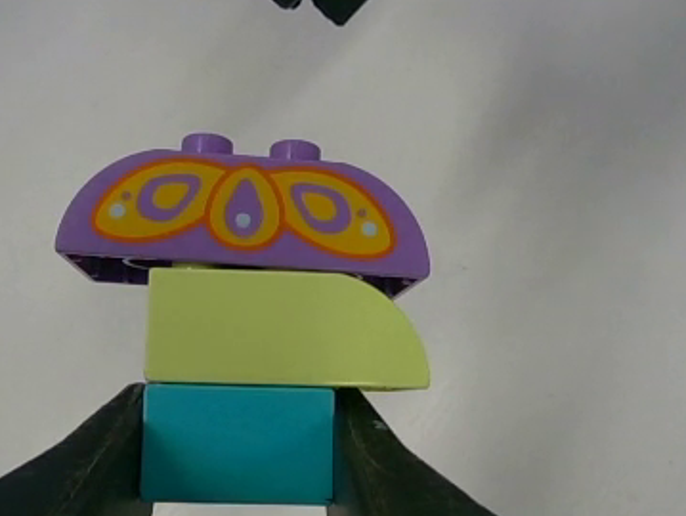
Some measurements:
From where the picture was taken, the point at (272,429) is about 12 cm away.
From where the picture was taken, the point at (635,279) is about 34 cm away.
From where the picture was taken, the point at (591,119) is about 38 cm away.
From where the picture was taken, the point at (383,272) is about 12 cm away.
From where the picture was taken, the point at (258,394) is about 12 cm away.
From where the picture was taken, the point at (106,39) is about 41 cm away.
